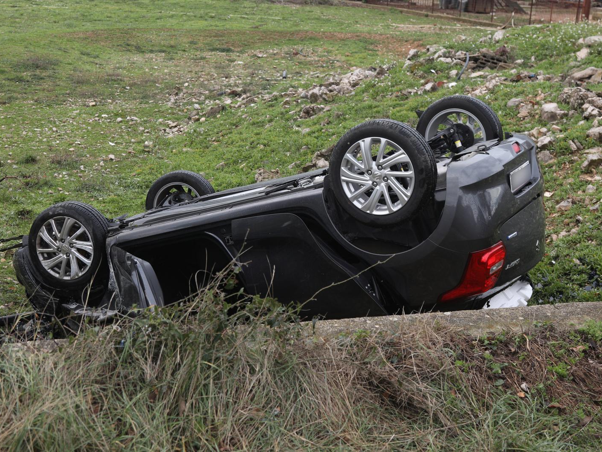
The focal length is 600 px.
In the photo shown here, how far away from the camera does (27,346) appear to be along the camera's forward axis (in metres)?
2.99

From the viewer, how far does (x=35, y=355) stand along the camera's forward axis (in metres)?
2.86

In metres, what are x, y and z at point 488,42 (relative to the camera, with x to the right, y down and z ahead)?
(4.36, -4.27, 14.08)

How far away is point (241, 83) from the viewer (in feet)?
56.0

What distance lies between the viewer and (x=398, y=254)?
360 centimetres

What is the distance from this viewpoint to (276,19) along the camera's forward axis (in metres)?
30.3

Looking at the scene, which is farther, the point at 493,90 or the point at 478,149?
the point at 493,90

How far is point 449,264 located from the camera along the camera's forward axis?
3503 mm

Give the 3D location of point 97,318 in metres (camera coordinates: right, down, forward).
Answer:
(-1.25, 0.57, 3.69)

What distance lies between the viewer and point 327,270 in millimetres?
3782

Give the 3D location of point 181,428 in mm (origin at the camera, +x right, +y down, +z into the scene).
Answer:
(-528, 893, 2654)

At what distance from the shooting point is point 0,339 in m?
3.06

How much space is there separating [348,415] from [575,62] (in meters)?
10.4

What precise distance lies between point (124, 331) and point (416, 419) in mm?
1485

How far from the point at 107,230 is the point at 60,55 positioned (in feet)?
57.6

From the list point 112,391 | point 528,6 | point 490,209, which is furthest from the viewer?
point 528,6

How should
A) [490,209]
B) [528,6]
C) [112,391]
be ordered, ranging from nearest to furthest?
[112,391], [490,209], [528,6]

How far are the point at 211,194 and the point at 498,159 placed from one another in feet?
8.68

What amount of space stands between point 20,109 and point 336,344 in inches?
528

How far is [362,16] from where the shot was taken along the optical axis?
1301 inches

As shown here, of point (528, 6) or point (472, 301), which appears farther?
point (528, 6)

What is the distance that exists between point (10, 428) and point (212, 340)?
3.05 feet

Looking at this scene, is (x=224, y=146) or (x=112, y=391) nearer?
(x=112, y=391)
